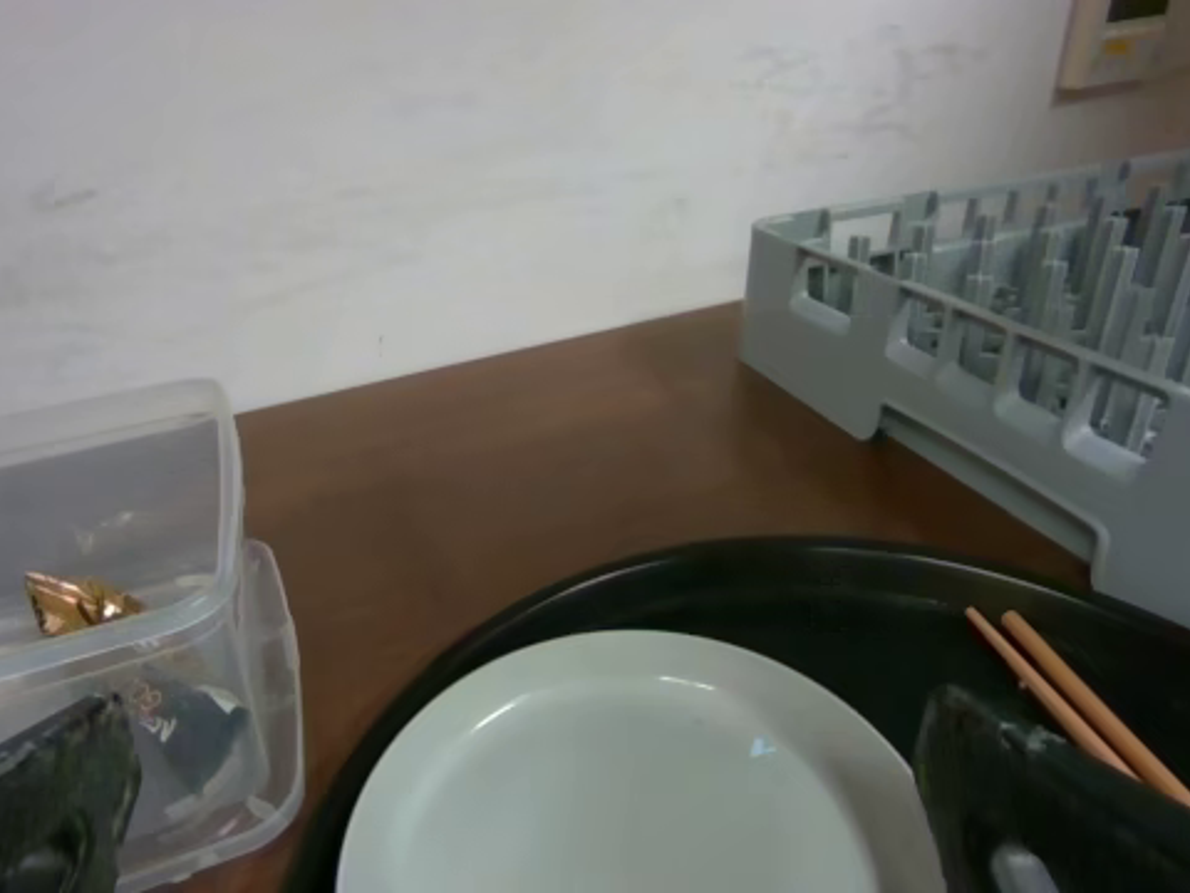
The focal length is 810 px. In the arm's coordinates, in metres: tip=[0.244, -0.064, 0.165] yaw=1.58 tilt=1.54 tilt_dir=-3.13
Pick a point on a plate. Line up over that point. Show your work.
Plate: pixel (633, 760)
Going straight down, the gripper lands: below the picture
Gap right in the picture ≈ 0.025 m
Gap up in the picture ≈ 0.142 m
Picture right, in the arm's axes = (cos(yaw), sin(yaw)) = (cos(1.58), sin(1.58)) = (-0.009, 1.000)
Picture up, in the arm's axes = (-sin(yaw), cos(yaw)) = (-1.000, -0.009)
Move = gap right · picture right + gap up · picture up = 0.025 · (-0.009, 1.000) + 0.142 · (-1.000, -0.009) = (-0.142, 0.024) m
New position = tip + move = (0.244, -0.064) + (-0.142, 0.024) = (0.102, -0.040) m
Length of the move = √((-0.142)² + 0.024²) = 0.144 m
Lined up to begin with (within 0.02 m)? 0.144 ≥ 0.02, so no
